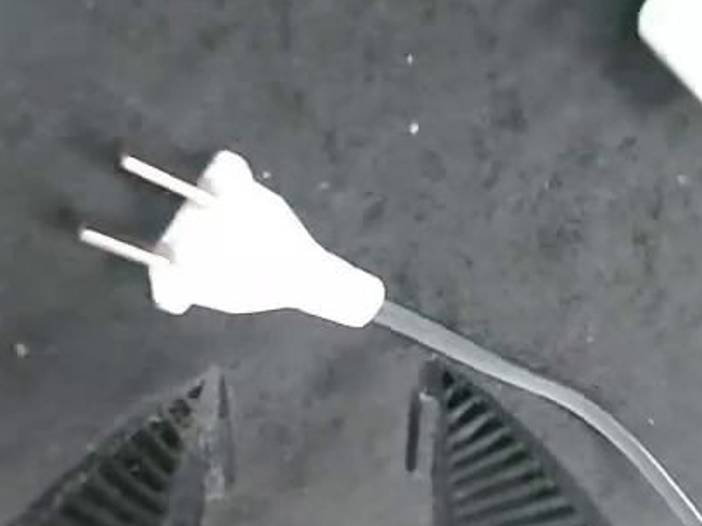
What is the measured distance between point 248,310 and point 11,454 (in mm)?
53

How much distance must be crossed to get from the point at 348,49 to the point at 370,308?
5.1 cm

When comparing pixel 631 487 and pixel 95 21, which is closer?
pixel 95 21

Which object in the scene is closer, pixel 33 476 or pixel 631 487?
pixel 33 476

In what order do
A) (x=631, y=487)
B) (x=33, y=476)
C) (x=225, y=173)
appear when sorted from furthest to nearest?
1. (x=631, y=487)
2. (x=33, y=476)
3. (x=225, y=173)

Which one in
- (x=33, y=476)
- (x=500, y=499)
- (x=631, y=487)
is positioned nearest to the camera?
(x=500, y=499)

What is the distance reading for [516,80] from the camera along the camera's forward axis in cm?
13.4

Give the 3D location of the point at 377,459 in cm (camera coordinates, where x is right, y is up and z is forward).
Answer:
(0.6, -4.6, 18.2)

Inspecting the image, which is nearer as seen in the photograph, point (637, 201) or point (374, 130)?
point (374, 130)

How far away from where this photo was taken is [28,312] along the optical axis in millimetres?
124

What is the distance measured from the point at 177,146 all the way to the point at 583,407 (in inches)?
5.13

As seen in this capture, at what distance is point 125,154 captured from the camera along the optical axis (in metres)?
0.114

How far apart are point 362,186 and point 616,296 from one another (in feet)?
0.247

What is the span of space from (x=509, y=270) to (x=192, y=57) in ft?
0.263

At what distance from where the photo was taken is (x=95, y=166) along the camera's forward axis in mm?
114

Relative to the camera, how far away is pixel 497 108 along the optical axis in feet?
0.447

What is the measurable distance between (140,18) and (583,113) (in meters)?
0.080

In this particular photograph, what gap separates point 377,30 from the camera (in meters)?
0.119

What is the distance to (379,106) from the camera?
0.127 meters

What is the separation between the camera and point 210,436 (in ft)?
0.375

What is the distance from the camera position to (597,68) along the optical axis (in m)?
0.139

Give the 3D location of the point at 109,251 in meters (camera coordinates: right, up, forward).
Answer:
(-0.038, 0.002, 0.123)

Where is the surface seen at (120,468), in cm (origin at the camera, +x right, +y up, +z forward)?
(-3.0, -2.7, 10.0)
